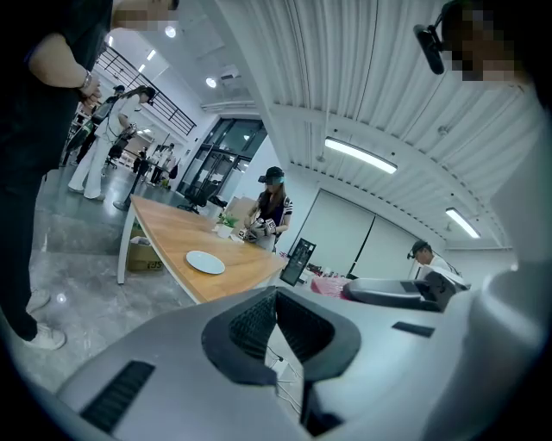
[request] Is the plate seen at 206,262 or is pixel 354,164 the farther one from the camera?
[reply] Pixel 354,164, I'd say.
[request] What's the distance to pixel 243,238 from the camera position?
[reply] Roughly 130 cm.
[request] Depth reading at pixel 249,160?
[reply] Estimated at 476 cm.
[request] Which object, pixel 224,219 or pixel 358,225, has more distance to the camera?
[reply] That would be pixel 358,225.
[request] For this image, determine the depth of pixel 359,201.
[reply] The depth is 332 cm.
